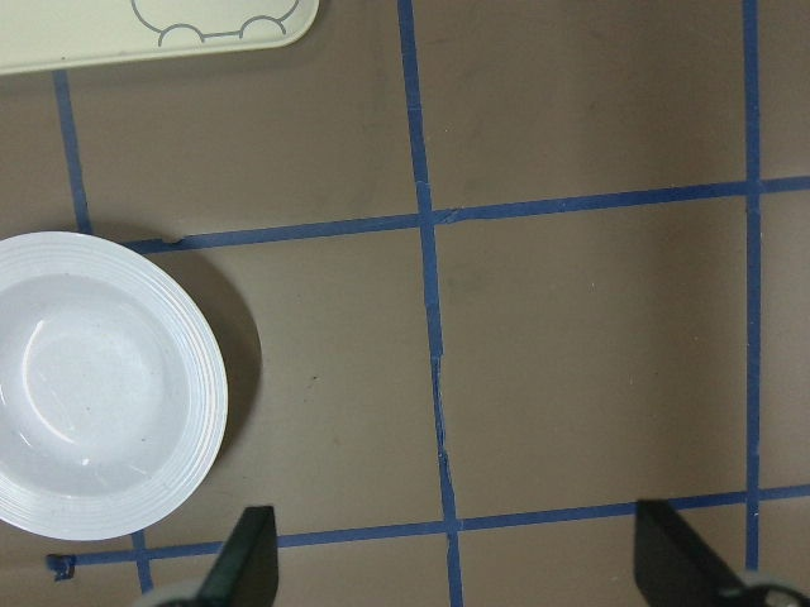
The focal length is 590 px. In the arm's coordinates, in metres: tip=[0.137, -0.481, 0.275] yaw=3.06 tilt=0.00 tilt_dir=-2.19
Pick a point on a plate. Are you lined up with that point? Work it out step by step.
Plate: pixel (114, 386)
Spot straight below the gripper: (425, 346)
Gap right in the picture: about -0.231 m
Gap up in the picture: about -0.026 m
Picture right, in the arm's axes = (cos(yaw), sin(yaw)) = (cos(3.06), sin(3.06)) = (-0.997, 0.082)
Picture up, in the arm's axes = (-sin(yaw), cos(yaw)) = (-0.082, -0.997)
Move = gap right * picture right + gap up * picture up = -0.231 * (-0.997, 0.082) + (-0.026) * (-0.082, -0.997) = (0.232, 0.007) m
Target = tip + move = (0.137, -0.481) + (0.232, 0.007) = (0.369, -0.474) m
Distance to move = sqrt(0.232^2 + 0.007^2) = 0.232 m
Lined up (within 0.02 m)? 0.232 >= 0.02, so no
